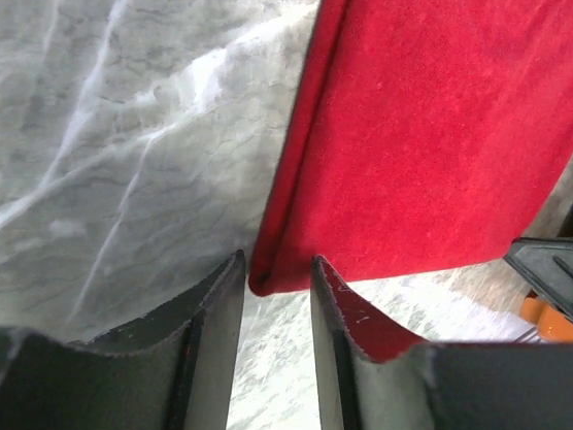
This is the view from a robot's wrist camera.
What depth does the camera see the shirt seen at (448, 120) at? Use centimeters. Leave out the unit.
19.0
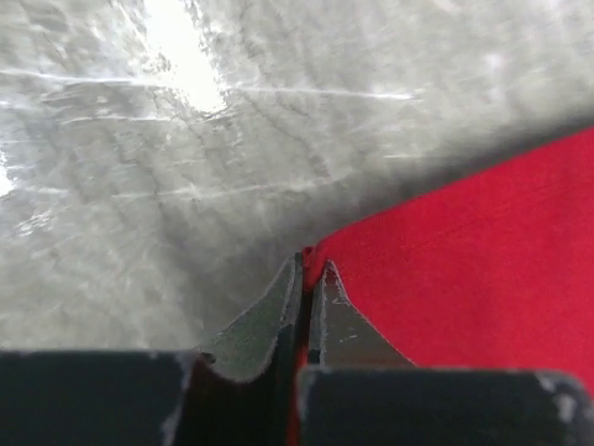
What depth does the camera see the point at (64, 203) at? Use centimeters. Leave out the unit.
16.2
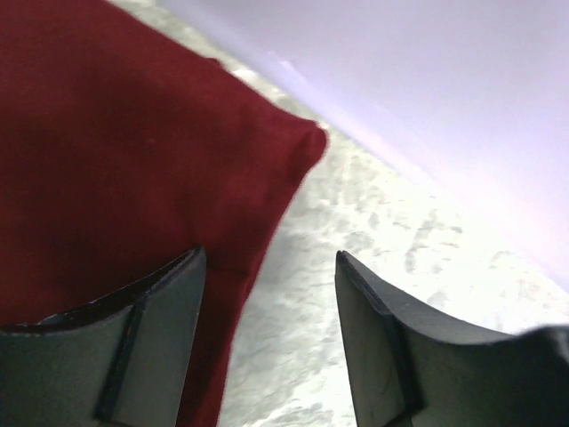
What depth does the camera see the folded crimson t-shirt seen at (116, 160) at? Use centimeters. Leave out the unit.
13.0
